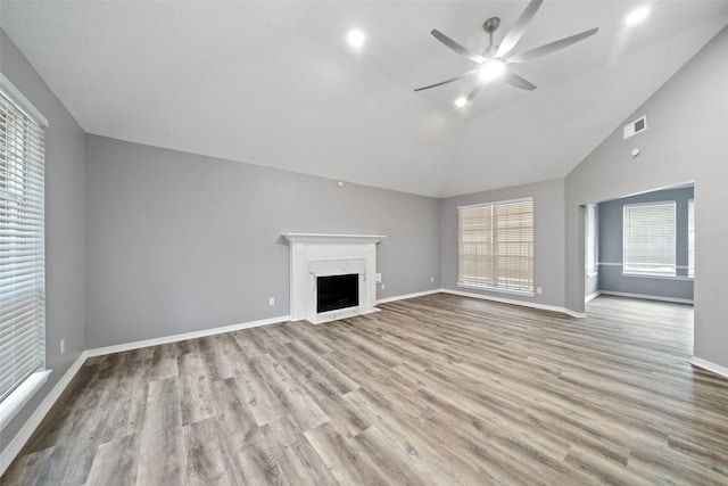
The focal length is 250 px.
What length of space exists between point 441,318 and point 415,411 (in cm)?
267

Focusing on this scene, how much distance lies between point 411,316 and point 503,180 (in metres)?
3.66

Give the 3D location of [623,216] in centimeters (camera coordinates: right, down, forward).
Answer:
(652, -66, 620)

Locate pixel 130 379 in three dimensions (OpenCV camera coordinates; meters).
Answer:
(-2.33, 1.36, 2.47)

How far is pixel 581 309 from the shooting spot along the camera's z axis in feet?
14.8

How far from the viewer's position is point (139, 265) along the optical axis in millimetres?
3244

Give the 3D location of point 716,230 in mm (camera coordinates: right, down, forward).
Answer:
(3646, -130, 2559)

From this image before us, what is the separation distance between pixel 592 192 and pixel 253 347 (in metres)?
5.86

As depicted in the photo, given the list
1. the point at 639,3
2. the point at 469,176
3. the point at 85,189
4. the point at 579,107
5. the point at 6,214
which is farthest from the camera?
the point at 469,176

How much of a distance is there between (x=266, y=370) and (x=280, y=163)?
318 cm

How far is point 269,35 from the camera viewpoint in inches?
99.1

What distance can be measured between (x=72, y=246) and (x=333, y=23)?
3574 millimetres

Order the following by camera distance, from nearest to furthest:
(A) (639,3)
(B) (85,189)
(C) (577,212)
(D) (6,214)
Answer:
(D) (6,214) < (A) (639,3) < (B) (85,189) < (C) (577,212)

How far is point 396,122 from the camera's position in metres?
4.11

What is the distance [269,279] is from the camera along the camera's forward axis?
166 inches

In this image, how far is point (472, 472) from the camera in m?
1.43

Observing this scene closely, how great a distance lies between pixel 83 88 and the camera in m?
2.34

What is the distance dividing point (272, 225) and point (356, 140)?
6.77 feet

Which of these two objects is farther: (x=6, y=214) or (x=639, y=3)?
(x=639, y=3)

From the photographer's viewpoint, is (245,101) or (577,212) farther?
(577,212)

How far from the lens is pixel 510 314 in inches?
183

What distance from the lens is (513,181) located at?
540 centimetres

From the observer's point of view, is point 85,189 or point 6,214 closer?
point 6,214
